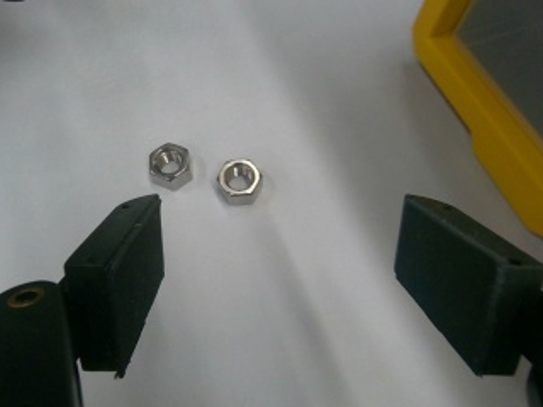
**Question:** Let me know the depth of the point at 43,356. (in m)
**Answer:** 0.051 m

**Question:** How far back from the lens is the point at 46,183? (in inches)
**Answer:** 7.5 in

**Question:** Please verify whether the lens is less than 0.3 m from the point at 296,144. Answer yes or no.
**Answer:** Yes

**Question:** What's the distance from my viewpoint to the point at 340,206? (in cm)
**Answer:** 19.2 cm

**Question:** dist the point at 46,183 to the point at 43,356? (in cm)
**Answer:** 16.9 cm

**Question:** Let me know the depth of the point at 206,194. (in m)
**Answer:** 0.192 m

